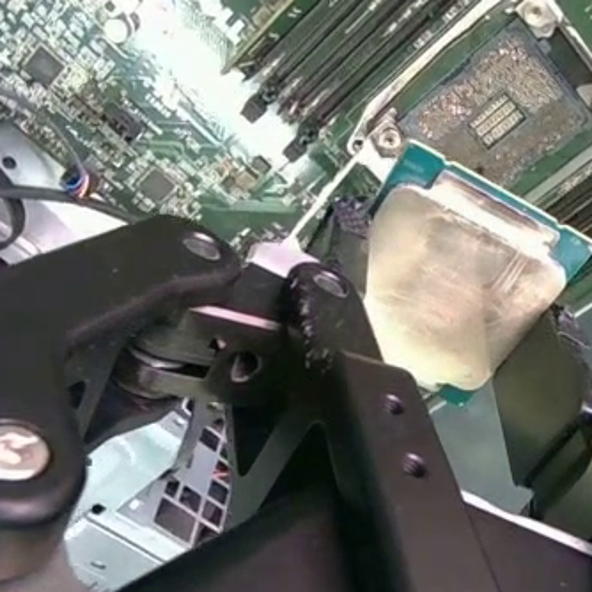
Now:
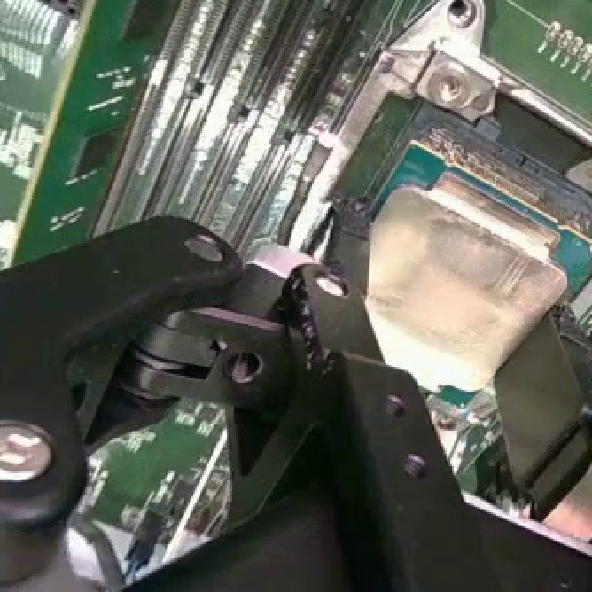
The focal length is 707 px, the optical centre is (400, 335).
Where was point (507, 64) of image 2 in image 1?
[566, 12]
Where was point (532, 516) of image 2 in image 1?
on the gripper
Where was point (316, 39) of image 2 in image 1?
out of view
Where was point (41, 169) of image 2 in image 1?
out of view
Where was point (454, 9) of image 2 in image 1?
out of view
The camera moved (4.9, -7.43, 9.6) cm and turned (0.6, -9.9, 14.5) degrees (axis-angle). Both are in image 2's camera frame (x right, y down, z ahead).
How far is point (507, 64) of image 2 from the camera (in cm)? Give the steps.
Same point in image 1: (566, 12)
Lens distortion: small
With the camera's turn undone = (566, 12) rotated by (-0.6, 9.9, -14.5) degrees = (608, -42)
Disparity in y = -42 - 64 = -106 px
Pixels from centre = -42 - 335 = -377 px
Depth = (focal length * move down - pixels from centre * move ahead) / disparity = (707 * (-7.43) - (-377) * 9.6) / (-106) = (-5253.01 - (-3619.2)) / (-106) = -1633.81 / (-106) = 15.4 cm
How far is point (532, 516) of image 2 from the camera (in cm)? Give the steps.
Same point in image 1: it moves with the camera, so can't triangulate
Depth ≈ 12.1 cm
